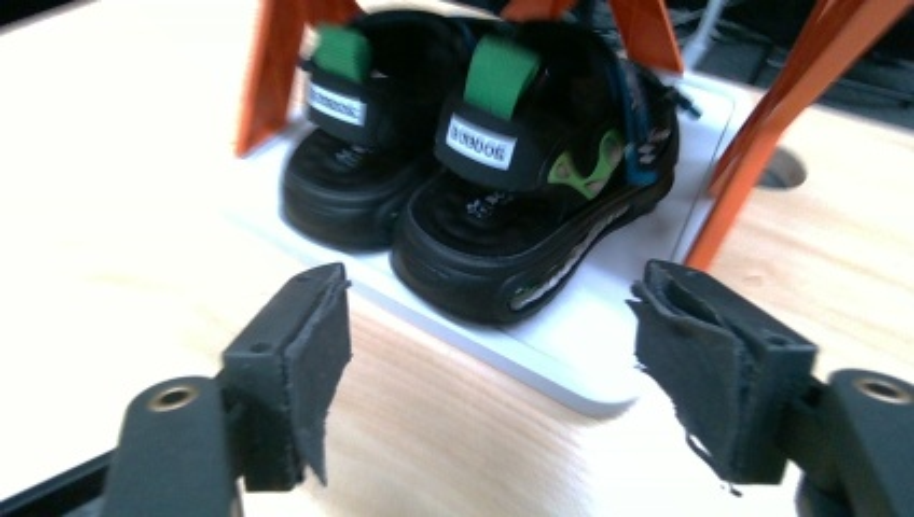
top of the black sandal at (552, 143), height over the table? 10.3 cm
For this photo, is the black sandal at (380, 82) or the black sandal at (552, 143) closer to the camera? the black sandal at (552, 143)
